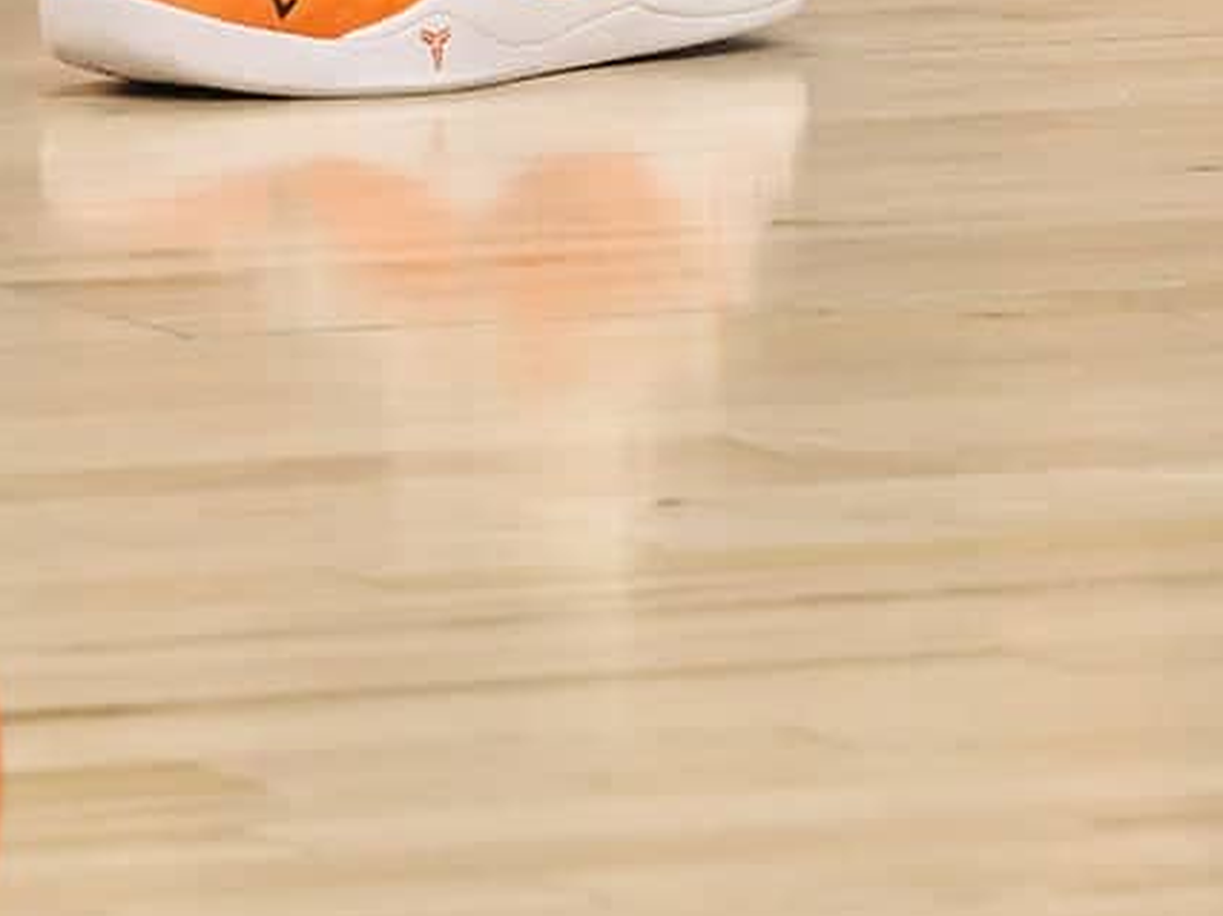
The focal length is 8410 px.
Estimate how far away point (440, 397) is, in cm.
273.2
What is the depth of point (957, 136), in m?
3.060
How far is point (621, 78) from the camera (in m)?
3.193
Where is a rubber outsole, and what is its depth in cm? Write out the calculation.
Position in the image: (437, 27)
Endpoints: (50, 50), (802, 4)
Apparent size = sqrt((802 - 50)^2 + (50 - 4)^2) = 753 px
Actual size: about 28.4 cm
Depth = focal length * actual size / apparent size = 8410 * 28.4 / 753 = 317.2 cm
